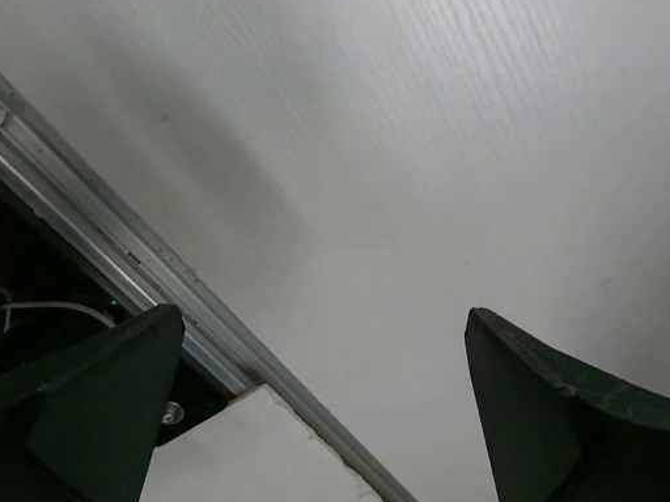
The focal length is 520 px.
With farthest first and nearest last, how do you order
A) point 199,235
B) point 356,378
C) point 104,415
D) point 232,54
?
point 356,378
point 199,235
point 232,54
point 104,415

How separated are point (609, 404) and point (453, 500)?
0.395m

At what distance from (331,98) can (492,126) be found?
0.087 metres

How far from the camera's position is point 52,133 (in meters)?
0.251

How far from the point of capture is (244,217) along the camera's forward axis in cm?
28.1

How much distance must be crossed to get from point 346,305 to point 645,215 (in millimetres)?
190

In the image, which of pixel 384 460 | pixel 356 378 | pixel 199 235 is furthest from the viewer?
pixel 384 460

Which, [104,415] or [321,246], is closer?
[104,415]

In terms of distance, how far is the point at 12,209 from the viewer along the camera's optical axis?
262mm

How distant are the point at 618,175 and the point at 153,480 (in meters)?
0.367

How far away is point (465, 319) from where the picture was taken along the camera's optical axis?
33.1 cm

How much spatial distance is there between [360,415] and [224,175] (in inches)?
7.75

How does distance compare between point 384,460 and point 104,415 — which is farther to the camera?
point 384,460

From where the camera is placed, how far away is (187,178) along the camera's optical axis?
0.267 m

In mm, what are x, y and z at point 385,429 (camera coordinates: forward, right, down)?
(372, 37, 130)

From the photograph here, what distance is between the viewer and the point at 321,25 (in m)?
0.239

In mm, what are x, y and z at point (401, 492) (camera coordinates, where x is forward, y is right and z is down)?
(410, 54, 195)

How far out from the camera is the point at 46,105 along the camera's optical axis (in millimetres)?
244

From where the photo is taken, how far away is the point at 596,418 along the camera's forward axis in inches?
2.96

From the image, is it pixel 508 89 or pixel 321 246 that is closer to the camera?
pixel 508 89

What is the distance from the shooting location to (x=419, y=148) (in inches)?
10.73

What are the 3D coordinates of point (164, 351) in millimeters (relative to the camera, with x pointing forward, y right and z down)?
(135, -45, 26)

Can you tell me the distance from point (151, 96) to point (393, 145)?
0.401 ft
